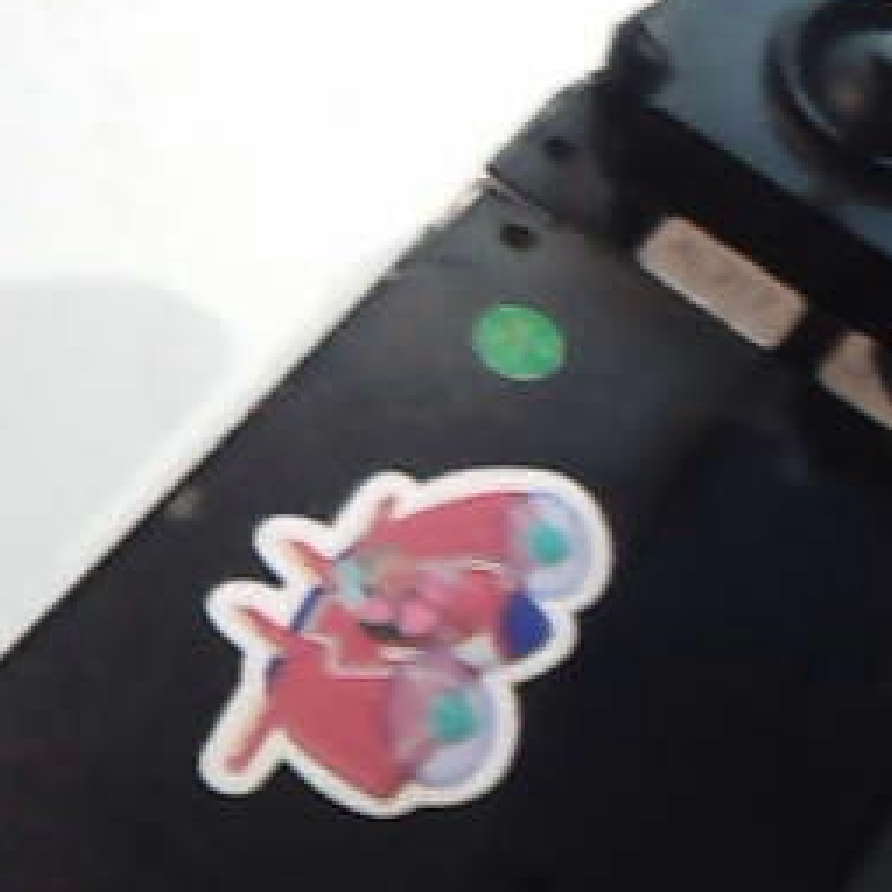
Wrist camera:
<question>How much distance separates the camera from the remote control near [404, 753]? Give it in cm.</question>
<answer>15.4</answer>
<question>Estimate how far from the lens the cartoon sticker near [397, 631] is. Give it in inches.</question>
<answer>6.3</answer>
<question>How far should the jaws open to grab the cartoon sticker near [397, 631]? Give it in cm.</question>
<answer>3.5</answer>
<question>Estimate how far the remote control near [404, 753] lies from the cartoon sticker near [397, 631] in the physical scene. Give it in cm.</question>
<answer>1.4</answer>
